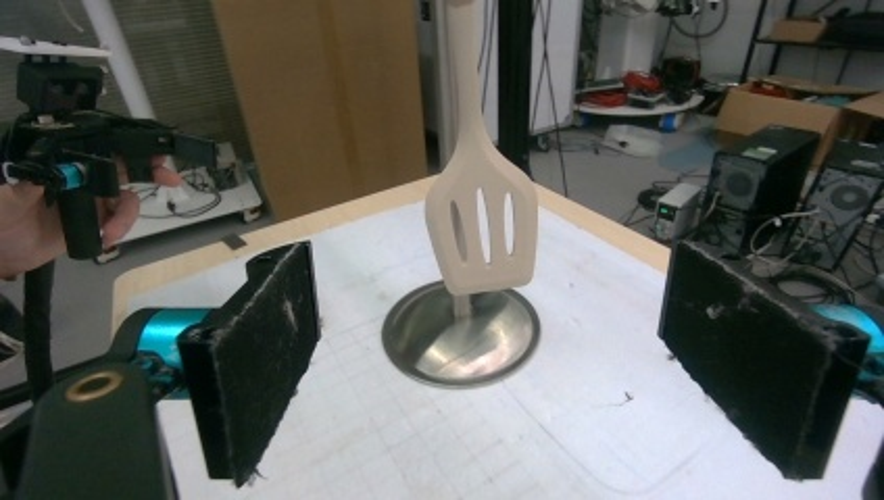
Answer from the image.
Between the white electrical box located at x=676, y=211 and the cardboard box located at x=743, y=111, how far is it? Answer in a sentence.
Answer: As the crow flies, the cardboard box located at x=743, y=111 to the white electrical box located at x=676, y=211 is 107.2 centimeters.
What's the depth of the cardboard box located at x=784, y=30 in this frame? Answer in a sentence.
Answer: Along the camera's viewing axis, the cardboard box located at x=784, y=30 is 250.8 centimeters out.
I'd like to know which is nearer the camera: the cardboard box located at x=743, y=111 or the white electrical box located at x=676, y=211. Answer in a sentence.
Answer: Between the cardboard box located at x=743, y=111 and the white electrical box located at x=676, y=211, the one closer to the camera is the white electrical box.
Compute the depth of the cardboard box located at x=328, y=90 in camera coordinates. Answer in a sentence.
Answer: The camera is separated from the cardboard box located at x=328, y=90 by 188.1 centimeters.
